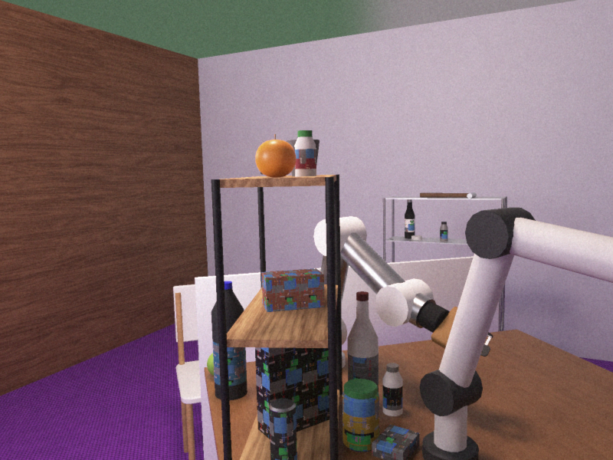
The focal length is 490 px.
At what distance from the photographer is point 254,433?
1114mm

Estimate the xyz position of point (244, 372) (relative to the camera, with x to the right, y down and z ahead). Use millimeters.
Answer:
(-167, 387, 1332)

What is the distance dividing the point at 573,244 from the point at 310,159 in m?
0.495

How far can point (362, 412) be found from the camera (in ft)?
3.412

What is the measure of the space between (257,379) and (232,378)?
0.218 metres

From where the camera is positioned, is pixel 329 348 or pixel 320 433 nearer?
pixel 329 348

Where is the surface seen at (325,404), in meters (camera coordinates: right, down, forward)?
(0.044, 0.409, 1.155)

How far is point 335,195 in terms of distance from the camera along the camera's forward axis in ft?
4.145

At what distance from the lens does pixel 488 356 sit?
1.577m

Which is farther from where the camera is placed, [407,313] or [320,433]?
[407,313]

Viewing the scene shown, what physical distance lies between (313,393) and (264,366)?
0.475ft

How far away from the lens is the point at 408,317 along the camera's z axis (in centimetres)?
122.1

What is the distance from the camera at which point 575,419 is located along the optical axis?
117.1 cm

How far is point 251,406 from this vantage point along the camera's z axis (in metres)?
1.273

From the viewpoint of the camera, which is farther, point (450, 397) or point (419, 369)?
point (419, 369)

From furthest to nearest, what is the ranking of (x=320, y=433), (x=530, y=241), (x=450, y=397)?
(x=320, y=433)
(x=450, y=397)
(x=530, y=241)

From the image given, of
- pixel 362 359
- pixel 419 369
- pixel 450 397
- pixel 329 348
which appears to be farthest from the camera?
pixel 419 369

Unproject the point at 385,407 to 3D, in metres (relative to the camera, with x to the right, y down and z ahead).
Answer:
(0.194, 0.438, 1.216)

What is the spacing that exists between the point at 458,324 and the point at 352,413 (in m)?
0.305

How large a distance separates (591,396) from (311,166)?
0.969m

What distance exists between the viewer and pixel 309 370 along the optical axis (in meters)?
1.122

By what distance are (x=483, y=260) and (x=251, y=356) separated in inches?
40.89

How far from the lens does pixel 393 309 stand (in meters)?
1.244
